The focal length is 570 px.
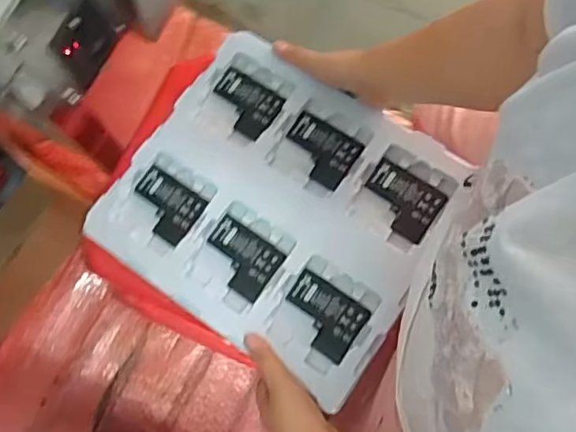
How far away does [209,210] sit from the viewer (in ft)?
1.920

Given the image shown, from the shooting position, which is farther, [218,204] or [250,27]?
[250,27]

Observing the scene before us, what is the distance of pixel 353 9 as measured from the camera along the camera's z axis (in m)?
1.219

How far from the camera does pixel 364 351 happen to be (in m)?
0.531

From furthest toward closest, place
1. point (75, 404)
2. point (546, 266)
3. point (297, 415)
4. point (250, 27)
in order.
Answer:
1. point (250, 27)
2. point (75, 404)
3. point (297, 415)
4. point (546, 266)

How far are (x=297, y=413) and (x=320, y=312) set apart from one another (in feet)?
0.346

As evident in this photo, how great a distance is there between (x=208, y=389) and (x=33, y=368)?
1.063 feet

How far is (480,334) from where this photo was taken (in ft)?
0.791

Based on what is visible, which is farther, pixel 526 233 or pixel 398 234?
pixel 398 234

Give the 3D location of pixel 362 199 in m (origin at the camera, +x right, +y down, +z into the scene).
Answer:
(0.076, -0.016, 0.576)

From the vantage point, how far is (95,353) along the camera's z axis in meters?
1.077

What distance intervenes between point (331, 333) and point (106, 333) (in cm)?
67.1

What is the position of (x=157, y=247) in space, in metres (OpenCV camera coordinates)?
(-0.134, 0.032, 0.580)

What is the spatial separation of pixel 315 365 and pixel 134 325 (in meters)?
0.643

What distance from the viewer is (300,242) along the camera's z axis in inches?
22.27

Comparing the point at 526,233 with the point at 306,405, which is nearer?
the point at 526,233

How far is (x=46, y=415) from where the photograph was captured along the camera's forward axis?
1.038 m

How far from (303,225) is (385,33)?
2.622 ft

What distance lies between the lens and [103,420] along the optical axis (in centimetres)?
106.3

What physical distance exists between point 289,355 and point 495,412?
335 millimetres

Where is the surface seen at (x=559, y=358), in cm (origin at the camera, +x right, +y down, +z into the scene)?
(9.4, 4.9, 19.7)

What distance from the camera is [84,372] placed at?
1068mm

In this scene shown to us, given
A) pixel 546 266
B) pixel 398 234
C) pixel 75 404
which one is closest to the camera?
pixel 546 266
